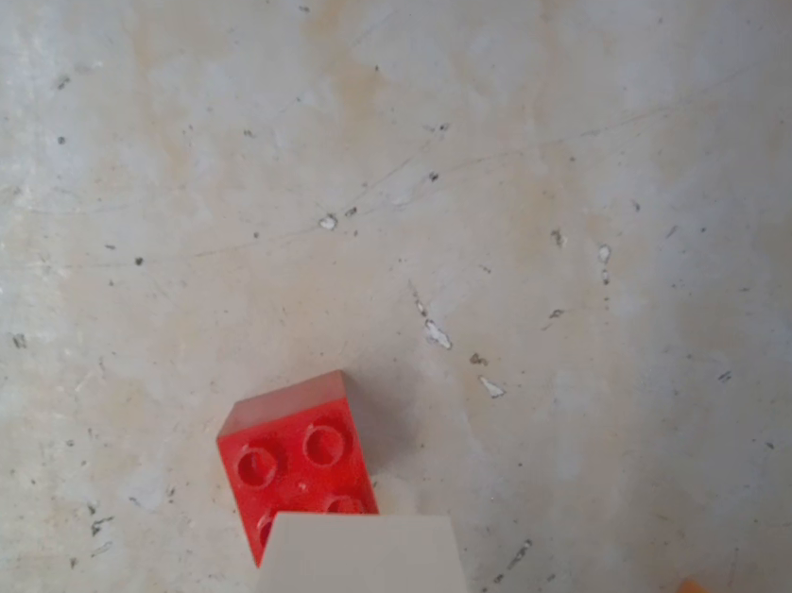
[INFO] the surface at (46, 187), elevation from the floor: 0.0 cm.
